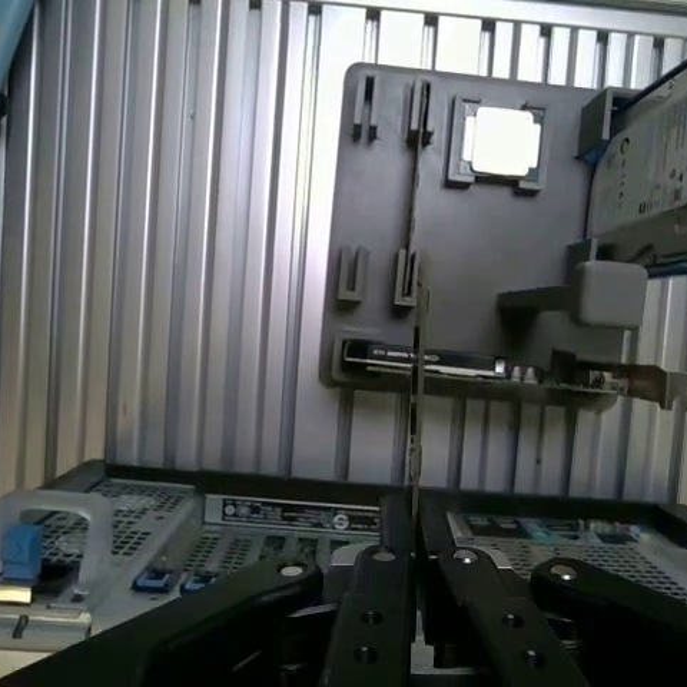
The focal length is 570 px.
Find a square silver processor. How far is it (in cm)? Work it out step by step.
Location: (503, 136)
Edges: (464, 139), (540, 145)
Span in the image = sqrt((540 - 464)^2 + (145 - 139)^2) = 76 px
Real span: about 5.0 cm
Depth = focal length * real span / span in the image = 570 * 5.0 / 76 = 37.5 cm
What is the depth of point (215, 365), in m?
0.382
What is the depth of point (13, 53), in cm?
33.6
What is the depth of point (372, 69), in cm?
37.0
